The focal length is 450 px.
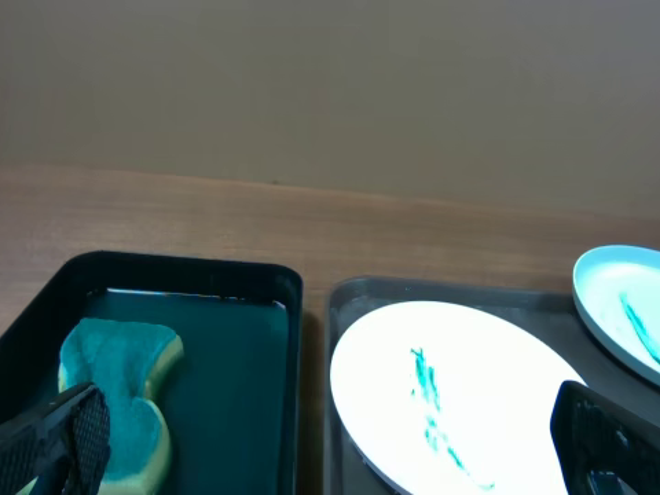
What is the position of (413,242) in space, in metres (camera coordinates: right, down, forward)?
(0.095, -0.005, 0.512)

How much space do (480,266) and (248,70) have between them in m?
0.350

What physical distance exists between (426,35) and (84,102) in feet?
1.372

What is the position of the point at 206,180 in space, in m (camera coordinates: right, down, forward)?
(-0.163, -0.088, 0.593)

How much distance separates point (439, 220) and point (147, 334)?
38.9 centimetres

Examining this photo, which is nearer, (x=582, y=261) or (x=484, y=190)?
(x=582, y=261)

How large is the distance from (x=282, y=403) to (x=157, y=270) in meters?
0.153

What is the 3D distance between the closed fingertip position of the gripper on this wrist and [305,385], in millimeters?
231

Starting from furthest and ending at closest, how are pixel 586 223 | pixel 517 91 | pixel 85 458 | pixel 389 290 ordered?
pixel 586 223
pixel 517 91
pixel 389 290
pixel 85 458

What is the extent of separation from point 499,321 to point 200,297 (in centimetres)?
25.1

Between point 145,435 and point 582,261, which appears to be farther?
point 582,261

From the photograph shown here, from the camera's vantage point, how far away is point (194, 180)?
1.930 feet

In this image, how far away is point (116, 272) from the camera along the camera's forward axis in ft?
1.189

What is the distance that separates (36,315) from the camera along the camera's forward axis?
0.986 feet

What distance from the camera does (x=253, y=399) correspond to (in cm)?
29.8

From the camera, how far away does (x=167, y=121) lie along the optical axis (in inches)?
21.99

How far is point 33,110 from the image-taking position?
0.547m

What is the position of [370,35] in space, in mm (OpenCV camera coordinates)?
(46, -243, 511)

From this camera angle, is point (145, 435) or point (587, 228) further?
point (587, 228)

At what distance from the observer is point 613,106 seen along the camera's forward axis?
56.0 centimetres

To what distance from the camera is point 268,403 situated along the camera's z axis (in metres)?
0.296

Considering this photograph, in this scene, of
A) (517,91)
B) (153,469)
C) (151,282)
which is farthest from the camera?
(517,91)

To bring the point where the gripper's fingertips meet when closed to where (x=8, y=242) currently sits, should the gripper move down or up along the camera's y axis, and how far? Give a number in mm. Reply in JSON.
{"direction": "up", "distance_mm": 39}

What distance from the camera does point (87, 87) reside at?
534mm

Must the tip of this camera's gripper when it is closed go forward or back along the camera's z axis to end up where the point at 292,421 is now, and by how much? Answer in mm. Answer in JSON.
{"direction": "forward", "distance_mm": 170}

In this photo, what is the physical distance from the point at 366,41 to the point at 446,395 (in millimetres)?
397

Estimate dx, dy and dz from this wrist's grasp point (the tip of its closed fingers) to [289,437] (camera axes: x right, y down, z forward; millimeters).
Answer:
(-23, 80, 170)
